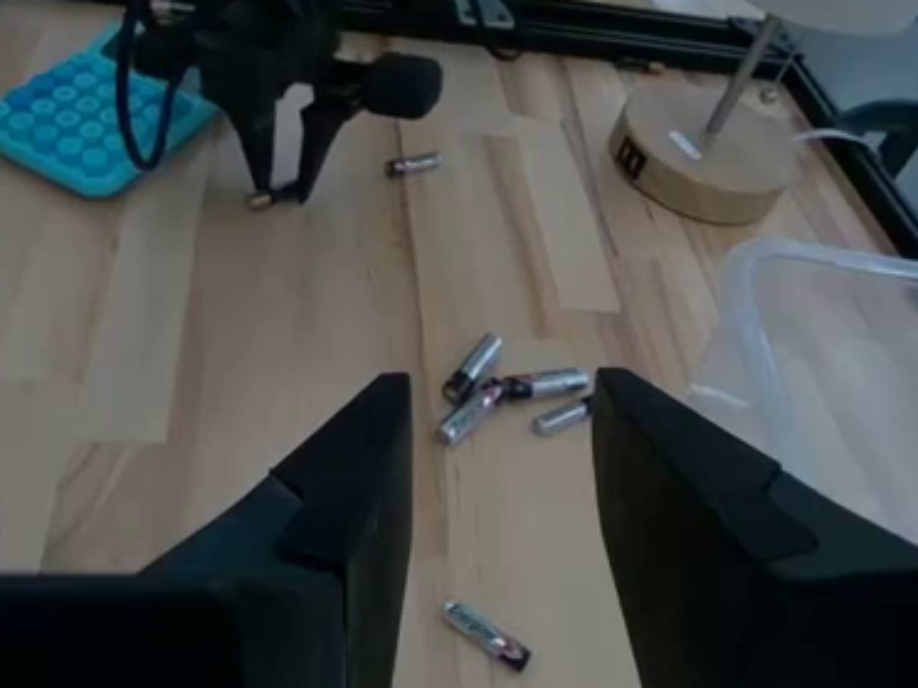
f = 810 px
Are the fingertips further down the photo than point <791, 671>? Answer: no
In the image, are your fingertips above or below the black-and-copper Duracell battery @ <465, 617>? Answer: above
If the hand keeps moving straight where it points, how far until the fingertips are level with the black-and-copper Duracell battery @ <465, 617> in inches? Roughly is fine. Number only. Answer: 7
